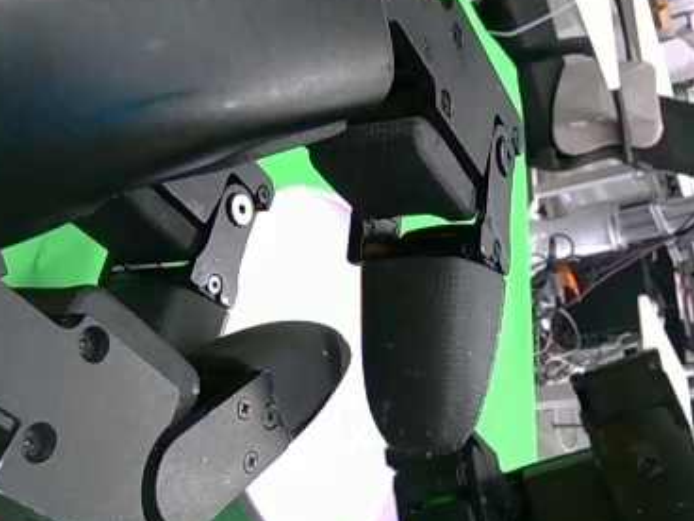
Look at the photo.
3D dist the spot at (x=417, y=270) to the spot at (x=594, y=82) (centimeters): 189
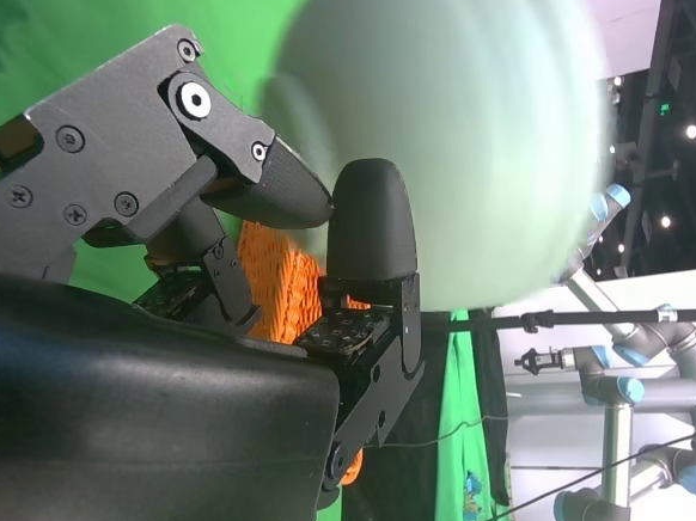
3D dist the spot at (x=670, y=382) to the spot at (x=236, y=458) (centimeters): 184
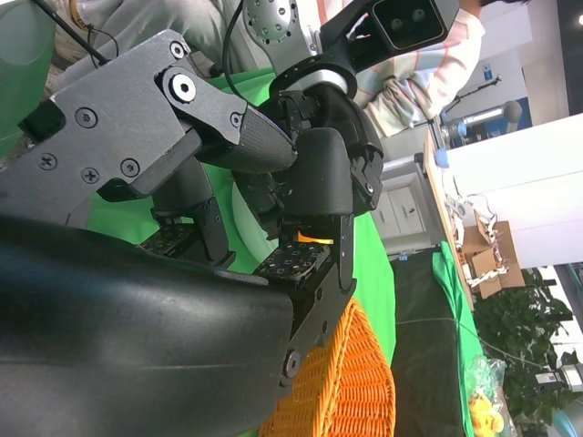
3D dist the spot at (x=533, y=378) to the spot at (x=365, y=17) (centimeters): 124
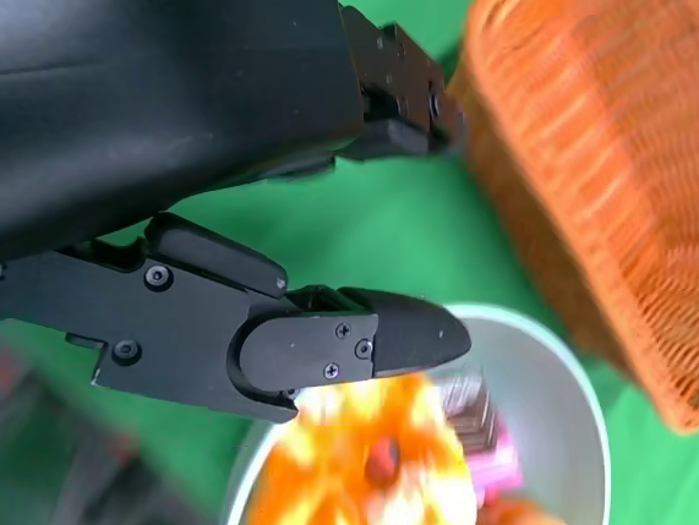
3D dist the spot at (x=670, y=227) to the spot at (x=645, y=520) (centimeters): 26
